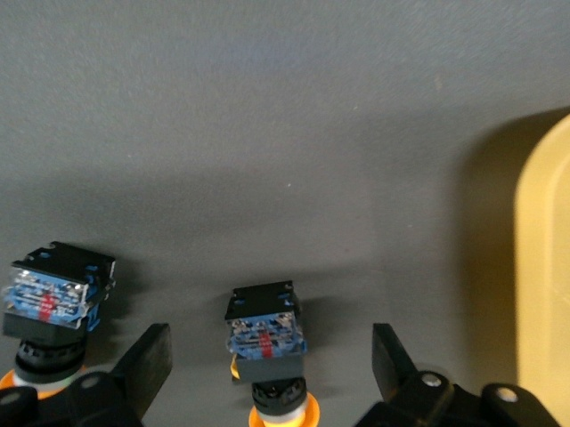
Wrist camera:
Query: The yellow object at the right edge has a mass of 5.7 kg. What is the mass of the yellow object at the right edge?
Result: The yellow object at the right edge has a mass of 5.7 kg.
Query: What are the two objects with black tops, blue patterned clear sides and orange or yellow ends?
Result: They look like push-button switches with blue contact blocks.
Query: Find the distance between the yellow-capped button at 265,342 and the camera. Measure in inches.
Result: around 6.4 in
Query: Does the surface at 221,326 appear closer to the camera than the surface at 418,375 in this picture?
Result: no
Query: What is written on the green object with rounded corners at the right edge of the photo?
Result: The object with rounded corners at the right edge is yellow, not green, and no writing can be seen on it.
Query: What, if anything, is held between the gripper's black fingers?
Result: The gripper isn't holding anything; the space between its fingers shows only the objects and surface beyond.
